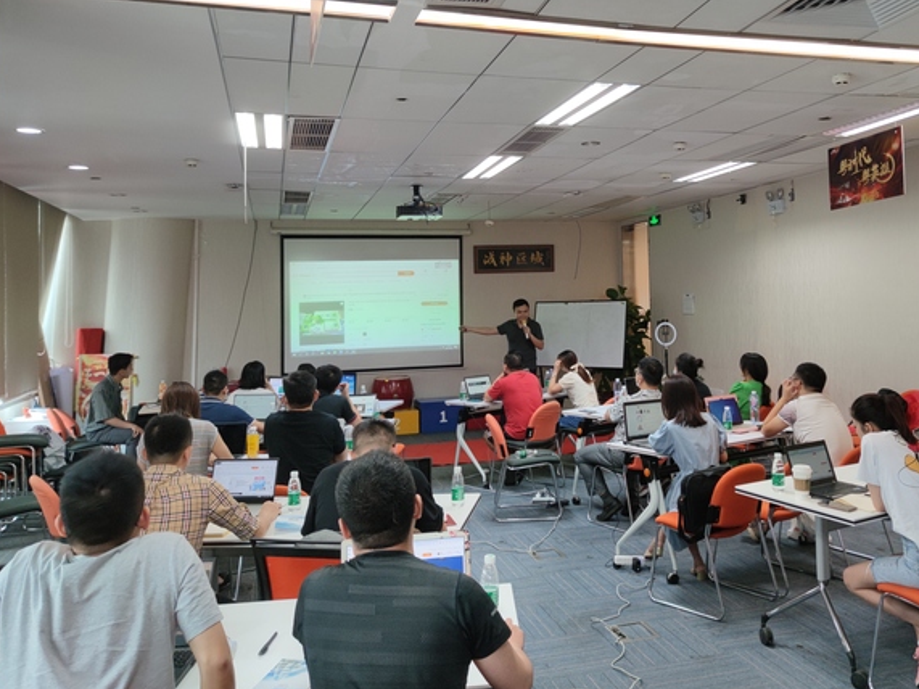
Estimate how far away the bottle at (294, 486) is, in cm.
395.7
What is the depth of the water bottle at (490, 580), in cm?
249.8
